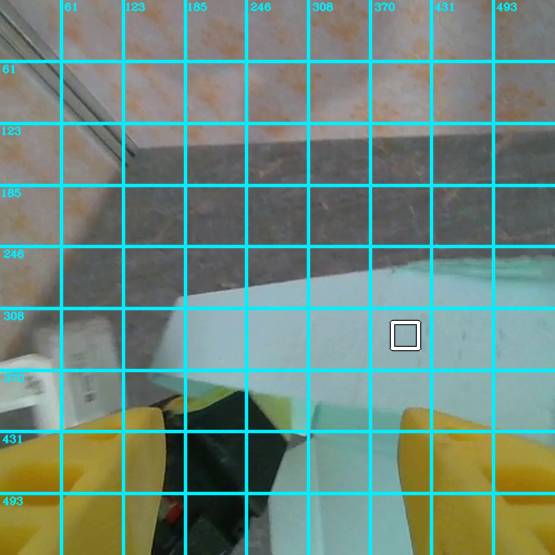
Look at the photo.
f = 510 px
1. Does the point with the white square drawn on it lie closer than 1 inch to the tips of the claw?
no
